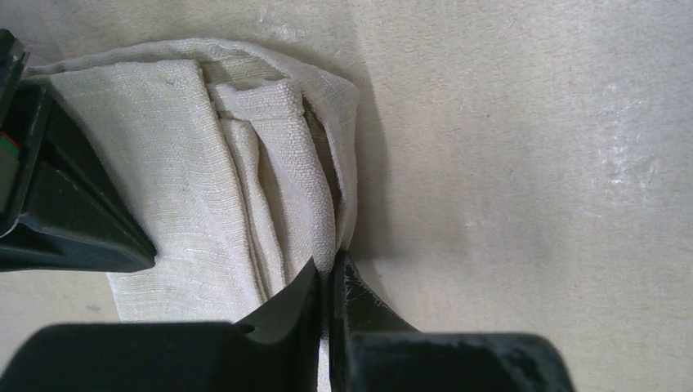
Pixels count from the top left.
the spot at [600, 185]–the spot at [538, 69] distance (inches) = 2
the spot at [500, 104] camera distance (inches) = 5
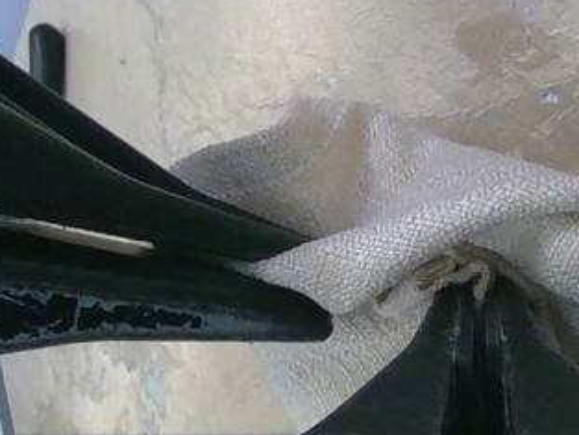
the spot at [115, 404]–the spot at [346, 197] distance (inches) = 8
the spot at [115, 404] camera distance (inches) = 13
